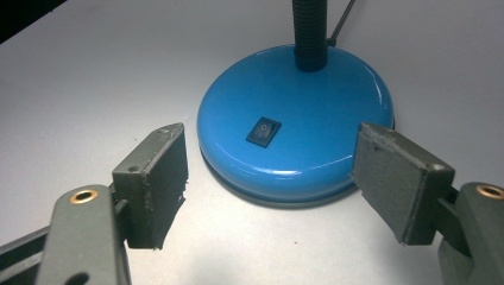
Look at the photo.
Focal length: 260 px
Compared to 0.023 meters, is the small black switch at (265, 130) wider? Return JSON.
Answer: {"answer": false}
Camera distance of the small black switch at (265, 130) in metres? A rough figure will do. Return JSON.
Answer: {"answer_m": 0.16}
